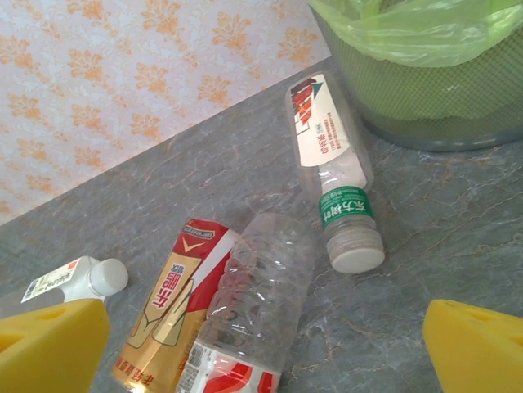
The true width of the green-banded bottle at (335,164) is 6.4 cm.
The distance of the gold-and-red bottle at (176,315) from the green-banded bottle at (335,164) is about 17.2 cm.
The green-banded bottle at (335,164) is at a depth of 25.9 cm.
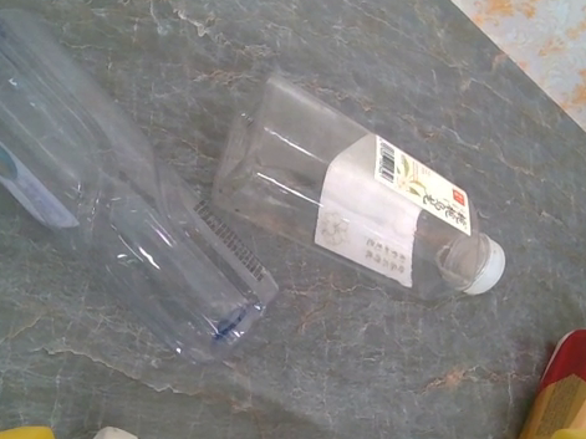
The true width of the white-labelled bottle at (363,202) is 7.5 cm.
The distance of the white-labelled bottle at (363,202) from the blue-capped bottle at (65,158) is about 14.9 cm.
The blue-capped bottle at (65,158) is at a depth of 18.1 cm.
